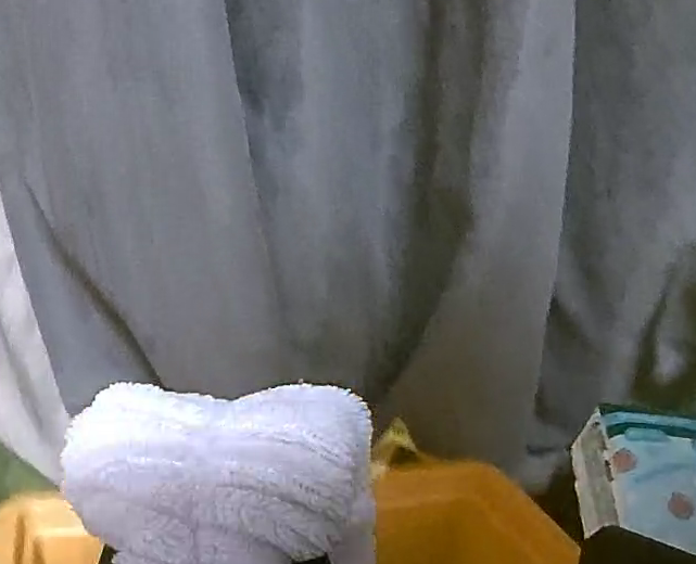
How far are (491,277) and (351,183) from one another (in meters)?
0.092

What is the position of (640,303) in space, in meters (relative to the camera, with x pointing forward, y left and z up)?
(0.451, -0.212, -0.008)

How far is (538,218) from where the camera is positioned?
1.200ft

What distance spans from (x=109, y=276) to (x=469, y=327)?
0.666ft

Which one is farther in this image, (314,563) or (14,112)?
(14,112)

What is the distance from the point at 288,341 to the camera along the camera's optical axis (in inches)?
15.21

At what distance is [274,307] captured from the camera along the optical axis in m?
0.362

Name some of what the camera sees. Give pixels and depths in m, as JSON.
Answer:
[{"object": "light-blue cartoon-printed soft tissue pack", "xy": [672, 486], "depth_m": 0.155}, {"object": "grey pleated curtain", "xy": [384, 30], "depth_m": 0.377}, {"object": "yellow plastic bin", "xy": [482, 551], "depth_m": 0.375}, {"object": "rolled white terry-cloth towel", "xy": [222, 518], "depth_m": 0.104}]

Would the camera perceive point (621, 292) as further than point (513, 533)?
Yes

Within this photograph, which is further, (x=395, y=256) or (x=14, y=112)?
(x=395, y=256)

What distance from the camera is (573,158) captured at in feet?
1.489

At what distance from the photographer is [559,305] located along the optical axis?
0.493 metres

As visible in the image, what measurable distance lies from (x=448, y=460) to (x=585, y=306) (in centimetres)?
16.6

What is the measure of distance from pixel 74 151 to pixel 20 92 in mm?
55

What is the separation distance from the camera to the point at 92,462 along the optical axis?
4.11 inches

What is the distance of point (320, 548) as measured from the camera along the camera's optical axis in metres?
0.106

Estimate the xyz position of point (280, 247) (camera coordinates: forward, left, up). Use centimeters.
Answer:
(36.5, 3.7, 1.9)

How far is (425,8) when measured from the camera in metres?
0.385
